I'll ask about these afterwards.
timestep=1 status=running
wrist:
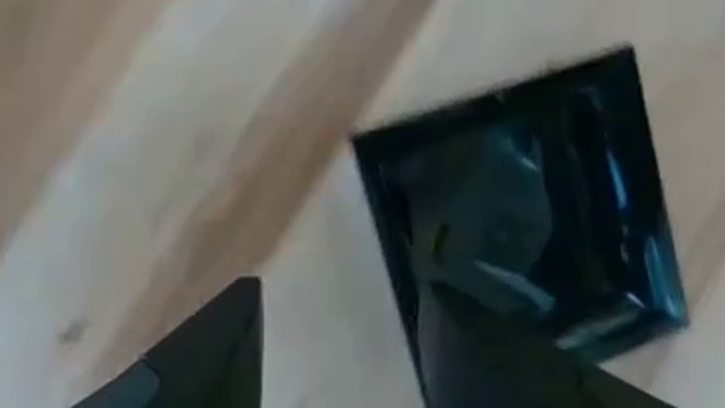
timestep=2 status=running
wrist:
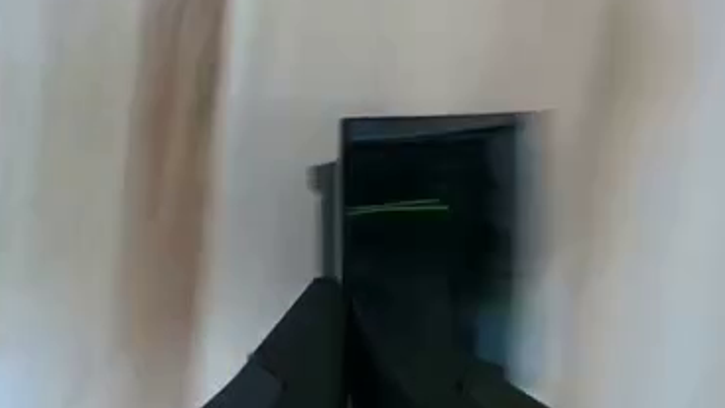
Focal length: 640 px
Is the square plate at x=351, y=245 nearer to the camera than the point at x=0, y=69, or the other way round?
The point at x=0, y=69.
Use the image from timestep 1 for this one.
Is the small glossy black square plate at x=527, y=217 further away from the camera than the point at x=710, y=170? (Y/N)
N.
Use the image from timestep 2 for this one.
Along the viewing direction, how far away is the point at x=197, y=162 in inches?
Approximately 4.6 inches.
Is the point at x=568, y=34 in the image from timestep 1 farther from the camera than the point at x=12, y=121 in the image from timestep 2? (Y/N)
Y.
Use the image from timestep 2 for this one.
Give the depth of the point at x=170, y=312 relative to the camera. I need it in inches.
Approximately 4.7 inches.
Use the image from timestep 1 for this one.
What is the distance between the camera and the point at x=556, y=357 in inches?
Approximately 3.1 inches.
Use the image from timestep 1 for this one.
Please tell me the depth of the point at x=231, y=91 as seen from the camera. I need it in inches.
Approximately 4.5 inches.
